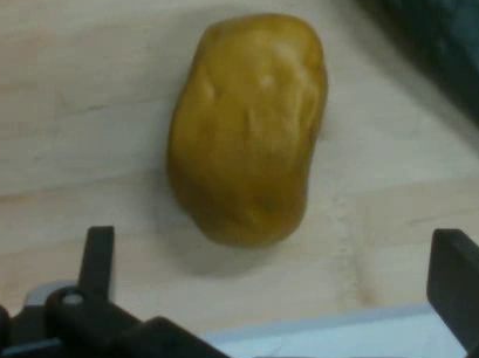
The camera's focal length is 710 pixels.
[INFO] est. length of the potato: 9.0 centimeters
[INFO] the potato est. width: 5.4 centimeters
